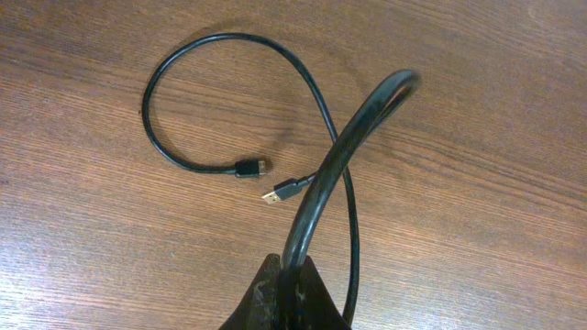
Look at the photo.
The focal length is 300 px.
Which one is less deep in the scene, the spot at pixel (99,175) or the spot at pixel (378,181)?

the spot at pixel (99,175)

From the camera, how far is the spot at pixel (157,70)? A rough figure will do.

11 inches

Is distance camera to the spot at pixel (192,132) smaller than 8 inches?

no

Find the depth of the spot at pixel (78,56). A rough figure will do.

10 inches

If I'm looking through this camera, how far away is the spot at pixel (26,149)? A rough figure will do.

10 inches

